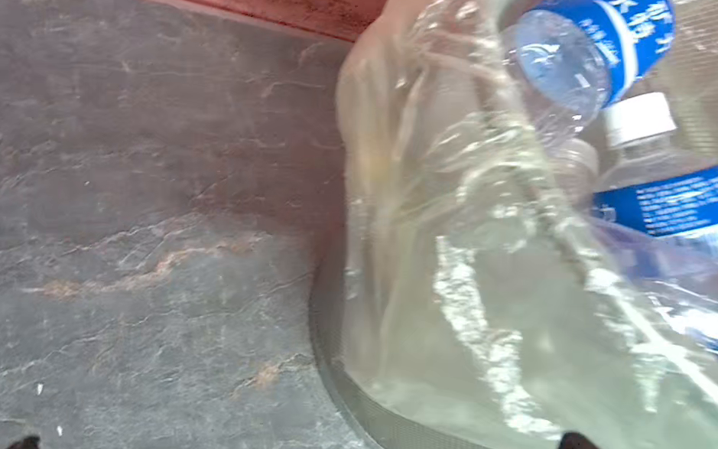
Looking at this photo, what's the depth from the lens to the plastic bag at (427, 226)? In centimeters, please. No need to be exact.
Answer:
18 centimeters
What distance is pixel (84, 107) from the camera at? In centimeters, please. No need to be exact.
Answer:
42 centimeters
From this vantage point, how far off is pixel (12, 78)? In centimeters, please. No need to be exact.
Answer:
40 centimeters
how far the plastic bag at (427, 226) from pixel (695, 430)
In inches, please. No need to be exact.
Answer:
4 inches
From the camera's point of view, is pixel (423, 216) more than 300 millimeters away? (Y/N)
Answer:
N
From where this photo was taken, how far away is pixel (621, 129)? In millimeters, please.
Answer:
295 millimeters
